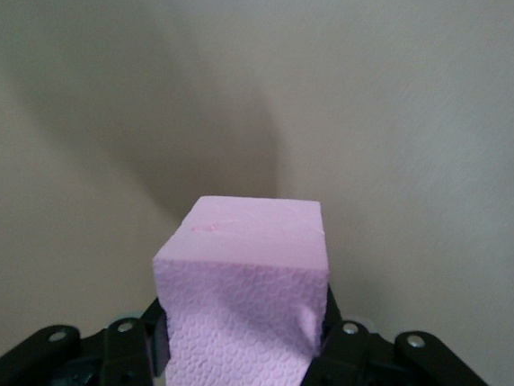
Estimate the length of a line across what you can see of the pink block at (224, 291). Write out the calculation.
Actual size: about 5.9 cm
Edge pixels: (157, 291), (325, 291)
Apparent size = 325 - 157 = 168 px
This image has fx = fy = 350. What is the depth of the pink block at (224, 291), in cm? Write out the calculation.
Distance from the camera = focal length * actual size / apparent size = 350 * 5.9 / 168 = 12.3 cm
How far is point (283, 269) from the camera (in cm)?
11.7
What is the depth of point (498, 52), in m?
0.192
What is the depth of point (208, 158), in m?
0.224
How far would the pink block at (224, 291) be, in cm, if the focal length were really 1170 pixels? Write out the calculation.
Distance from the camera = focal length * actual size / apparent size = 1170 * 5.9 / 168 = 41.1 cm
